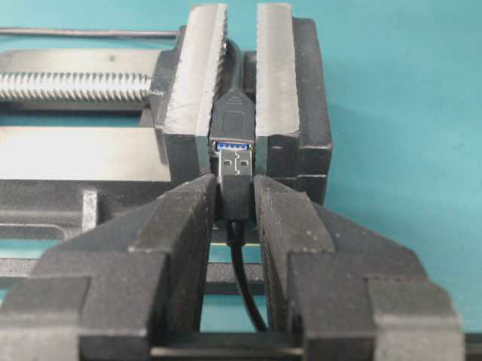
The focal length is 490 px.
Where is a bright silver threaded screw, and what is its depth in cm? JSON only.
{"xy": [19, 86], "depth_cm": 24.9}
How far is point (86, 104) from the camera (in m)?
0.275
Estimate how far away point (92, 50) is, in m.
0.303
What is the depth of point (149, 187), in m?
0.221
